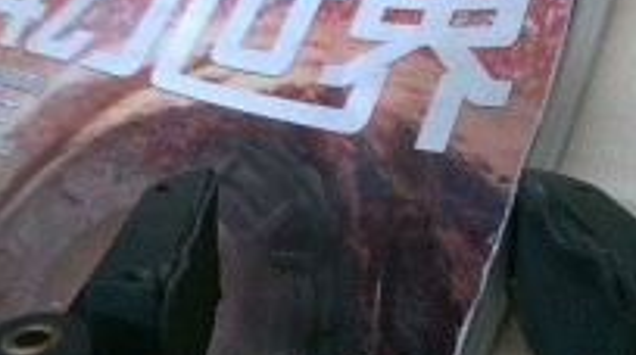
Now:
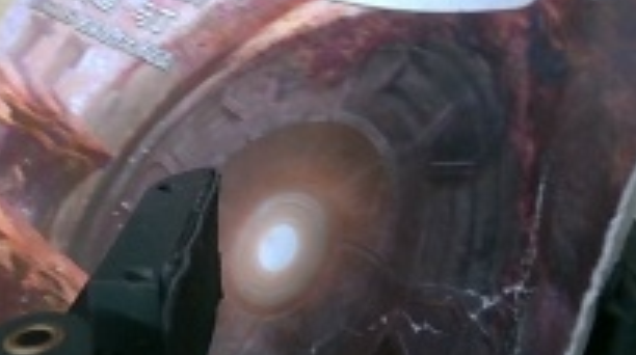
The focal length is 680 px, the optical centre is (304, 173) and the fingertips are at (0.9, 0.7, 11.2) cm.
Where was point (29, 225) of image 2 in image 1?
out of view
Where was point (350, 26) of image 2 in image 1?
[181, 116]
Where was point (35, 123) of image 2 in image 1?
out of view
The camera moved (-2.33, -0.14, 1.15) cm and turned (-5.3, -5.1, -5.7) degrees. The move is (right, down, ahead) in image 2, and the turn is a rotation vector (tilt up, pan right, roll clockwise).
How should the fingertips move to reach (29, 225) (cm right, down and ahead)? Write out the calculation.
Same point in image 1: out of view, so can't triangulate
Depth by eye ≈ 15.8 cm
Right of the camera = (x - centre x) × depth / focal length = (29 - 304) × 15.8 / 680 = -6.4 cm
Down from the camera = (y - centre y) × depth / focal length = (225 - 173) × 15.8 / 680 = 1.2 cm
Offset = (right, down, depth) - fingertips = (-6.4, 1.2, 15.8) - (0.9, 0.7, 11.2) = (-7.3, 0.5, 4.6) cm
Between the fingers? no
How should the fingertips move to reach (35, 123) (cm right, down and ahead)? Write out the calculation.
Same point in image 1: out of view, so can't triangulate
Depth by eye ≈ 17.0 cm
Right of the camera = (x - centre x) × depth / focal length = (35 - 304) × 17.0 / 680 = -6.7 cm
Down from the camera = (y - centre y) × depth / focal length = (123 - 173) × 17.0 / 680 = -1.2 cm
Offset = (right, down, depth) - fingertips = (-6.7, -1.2, 17.0) - (0.9, 0.7, 11.2) = (-7.6, -1.9, 5.8) cm
Between the fingers? no
